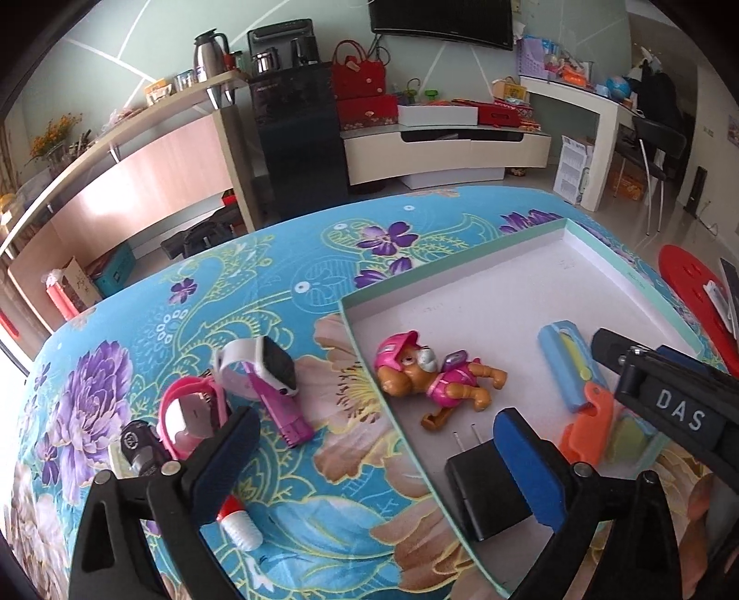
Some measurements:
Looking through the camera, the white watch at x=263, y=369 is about 0.164 m away.
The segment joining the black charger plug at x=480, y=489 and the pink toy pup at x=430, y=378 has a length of 0.073 m.
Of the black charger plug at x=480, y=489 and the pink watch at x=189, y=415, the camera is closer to the black charger plug.
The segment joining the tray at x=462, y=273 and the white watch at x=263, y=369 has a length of 0.190 m.
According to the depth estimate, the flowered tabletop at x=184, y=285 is 0.286 m from the camera.
